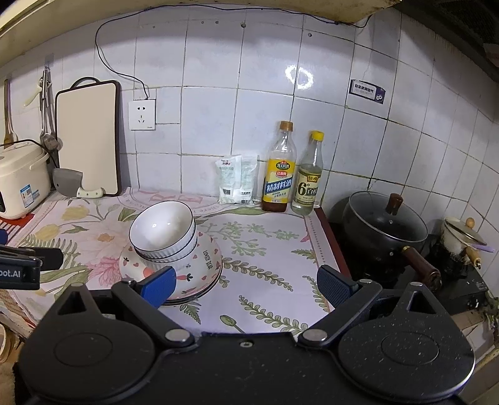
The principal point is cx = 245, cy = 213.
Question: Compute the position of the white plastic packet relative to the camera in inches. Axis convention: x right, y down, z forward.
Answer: (-1.1, -4.9, 25.4)

